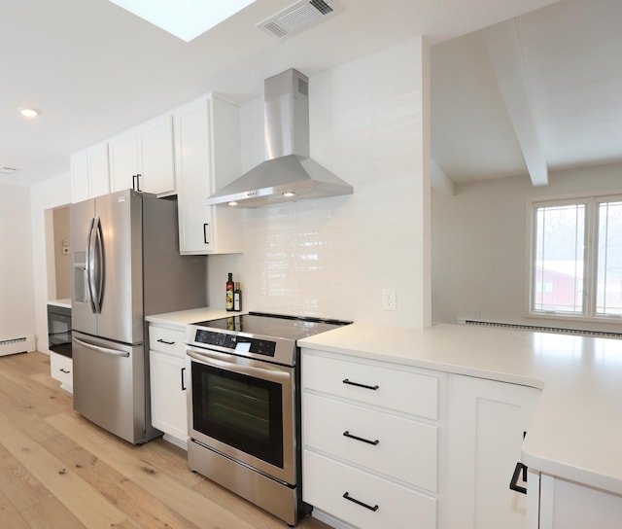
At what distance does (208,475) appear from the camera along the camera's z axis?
216 cm

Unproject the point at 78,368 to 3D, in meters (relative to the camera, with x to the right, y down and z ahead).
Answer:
(-1.95, 0.87, 3.04)

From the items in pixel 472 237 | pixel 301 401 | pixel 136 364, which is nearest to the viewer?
pixel 301 401

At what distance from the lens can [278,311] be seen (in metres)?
2.62

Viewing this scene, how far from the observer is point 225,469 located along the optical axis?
2.04 metres

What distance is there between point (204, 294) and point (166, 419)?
997 mm

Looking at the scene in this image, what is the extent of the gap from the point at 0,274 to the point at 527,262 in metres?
7.70

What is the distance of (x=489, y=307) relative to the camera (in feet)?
19.3

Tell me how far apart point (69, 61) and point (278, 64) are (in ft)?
3.92

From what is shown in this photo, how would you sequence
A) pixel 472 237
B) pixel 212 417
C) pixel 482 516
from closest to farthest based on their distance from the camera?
pixel 482 516 → pixel 212 417 → pixel 472 237

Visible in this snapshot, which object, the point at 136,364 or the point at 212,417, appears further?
the point at 136,364

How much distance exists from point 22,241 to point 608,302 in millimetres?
8400

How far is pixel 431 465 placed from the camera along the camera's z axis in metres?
1.41

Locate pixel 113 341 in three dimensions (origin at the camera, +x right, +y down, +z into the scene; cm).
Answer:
(-147, 58, 270)

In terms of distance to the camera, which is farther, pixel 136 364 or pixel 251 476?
pixel 136 364

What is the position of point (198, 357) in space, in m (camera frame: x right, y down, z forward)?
(-0.67, 0.55, 2.16)

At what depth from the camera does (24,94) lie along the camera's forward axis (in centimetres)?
247

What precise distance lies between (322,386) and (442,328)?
2.60 ft

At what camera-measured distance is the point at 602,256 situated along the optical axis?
16.6 ft

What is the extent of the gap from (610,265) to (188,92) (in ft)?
18.7

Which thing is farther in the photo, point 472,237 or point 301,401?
point 472,237

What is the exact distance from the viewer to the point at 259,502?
6.23 ft

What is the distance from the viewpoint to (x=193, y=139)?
268cm
